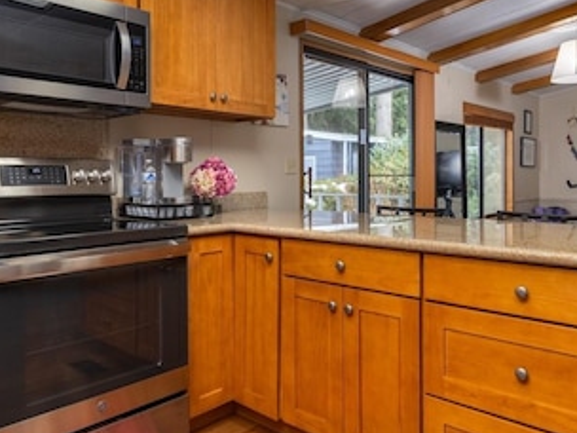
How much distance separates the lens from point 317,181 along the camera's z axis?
377cm

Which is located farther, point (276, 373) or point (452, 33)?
point (452, 33)

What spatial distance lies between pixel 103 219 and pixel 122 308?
1.82 ft

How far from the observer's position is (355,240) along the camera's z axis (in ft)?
5.76

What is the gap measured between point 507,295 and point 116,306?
1.21 meters

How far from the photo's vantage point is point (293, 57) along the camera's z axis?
3.26 metres

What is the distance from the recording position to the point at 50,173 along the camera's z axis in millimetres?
2028

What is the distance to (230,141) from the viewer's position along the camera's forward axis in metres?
2.91

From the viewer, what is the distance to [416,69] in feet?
15.0

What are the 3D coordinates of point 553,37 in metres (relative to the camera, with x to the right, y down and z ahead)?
(2.56, -1.76, 5.17)

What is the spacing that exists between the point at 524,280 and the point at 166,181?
5.02 feet

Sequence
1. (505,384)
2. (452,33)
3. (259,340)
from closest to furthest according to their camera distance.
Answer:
(505,384)
(259,340)
(452,33)

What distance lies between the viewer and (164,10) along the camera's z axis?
2.17 metres

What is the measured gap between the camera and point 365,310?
1.78 meters

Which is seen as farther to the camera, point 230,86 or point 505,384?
point 230,86

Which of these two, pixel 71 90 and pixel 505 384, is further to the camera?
pixel 71 90

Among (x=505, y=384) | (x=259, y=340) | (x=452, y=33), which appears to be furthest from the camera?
(x=452, y=33)

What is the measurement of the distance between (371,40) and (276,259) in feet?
7.82

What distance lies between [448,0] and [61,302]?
120 inches

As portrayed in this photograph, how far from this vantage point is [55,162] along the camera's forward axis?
204cm

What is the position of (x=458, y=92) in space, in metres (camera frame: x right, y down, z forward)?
(1.77, -1.32, 5.58)

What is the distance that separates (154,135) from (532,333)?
1824 millimetres

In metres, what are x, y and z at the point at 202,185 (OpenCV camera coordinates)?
(-0.40, -0.15, 2.43)
